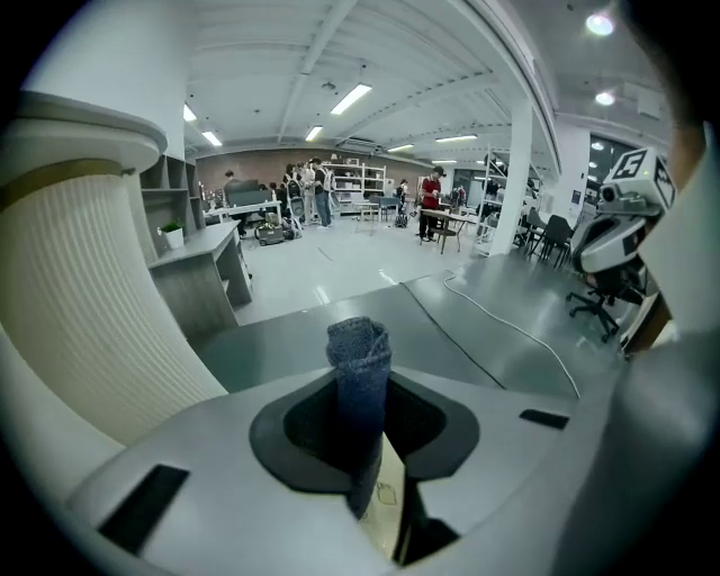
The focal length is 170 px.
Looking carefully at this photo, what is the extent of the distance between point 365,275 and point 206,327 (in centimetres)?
165.4

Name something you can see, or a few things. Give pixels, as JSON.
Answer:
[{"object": "ribbed white column", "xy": [90, 304]}, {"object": "rolled cloth", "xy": [360, 359]}]

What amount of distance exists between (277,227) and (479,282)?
10.516ft

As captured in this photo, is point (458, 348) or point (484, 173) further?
point (484, 173)

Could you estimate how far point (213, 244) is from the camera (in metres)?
0.655

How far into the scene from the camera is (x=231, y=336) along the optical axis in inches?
28.66

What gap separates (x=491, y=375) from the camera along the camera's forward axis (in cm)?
58.3

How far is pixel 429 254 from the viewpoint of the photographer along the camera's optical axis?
2811mm

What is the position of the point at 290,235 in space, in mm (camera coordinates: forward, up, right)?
(3240, 1004, -1376)

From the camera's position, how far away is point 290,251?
2.701m

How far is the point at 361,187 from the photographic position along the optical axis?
215.04 inches

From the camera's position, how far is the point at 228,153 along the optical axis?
348.6 centimetres

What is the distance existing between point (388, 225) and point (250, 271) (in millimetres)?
3915

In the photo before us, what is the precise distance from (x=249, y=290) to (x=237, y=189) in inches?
97.60

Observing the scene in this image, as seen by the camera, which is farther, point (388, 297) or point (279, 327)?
point (388, 297)

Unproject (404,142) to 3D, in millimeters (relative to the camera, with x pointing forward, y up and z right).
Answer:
(4518, 4715, 1508)

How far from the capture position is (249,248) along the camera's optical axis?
2.821 metres

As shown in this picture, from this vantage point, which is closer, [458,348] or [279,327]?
[458,348]
